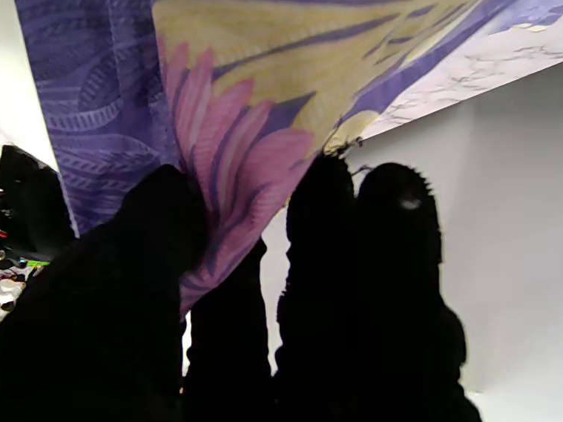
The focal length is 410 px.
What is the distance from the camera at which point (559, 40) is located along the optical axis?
41.3 cm

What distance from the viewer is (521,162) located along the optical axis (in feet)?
1.67

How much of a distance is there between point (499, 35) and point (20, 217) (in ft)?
1.49

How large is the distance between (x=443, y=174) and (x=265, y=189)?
52.4cm

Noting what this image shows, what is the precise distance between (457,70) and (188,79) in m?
0.43

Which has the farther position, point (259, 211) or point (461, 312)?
point (461, 312)

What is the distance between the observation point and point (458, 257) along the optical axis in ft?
1.76

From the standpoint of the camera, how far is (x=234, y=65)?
8.7 cm

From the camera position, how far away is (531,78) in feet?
1.68

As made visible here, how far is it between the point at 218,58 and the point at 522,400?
51.7 cm

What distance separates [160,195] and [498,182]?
1.693 ft

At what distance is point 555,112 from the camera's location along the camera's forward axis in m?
0.49

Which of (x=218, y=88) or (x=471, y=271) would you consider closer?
(x=218, y=88)

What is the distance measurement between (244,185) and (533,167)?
49.1 cm

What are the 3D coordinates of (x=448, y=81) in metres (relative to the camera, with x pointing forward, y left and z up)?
(0.480, -0.180, 0.142)

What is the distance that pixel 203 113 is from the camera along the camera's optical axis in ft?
0.30

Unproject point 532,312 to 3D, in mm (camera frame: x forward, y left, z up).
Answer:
(466, -266, -110)

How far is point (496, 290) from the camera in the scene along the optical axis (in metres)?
0.49

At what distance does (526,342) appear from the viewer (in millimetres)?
465

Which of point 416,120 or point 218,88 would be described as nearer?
point 218,88

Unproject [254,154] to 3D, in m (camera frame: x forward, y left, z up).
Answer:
(0.096, 0.007, 0.013)
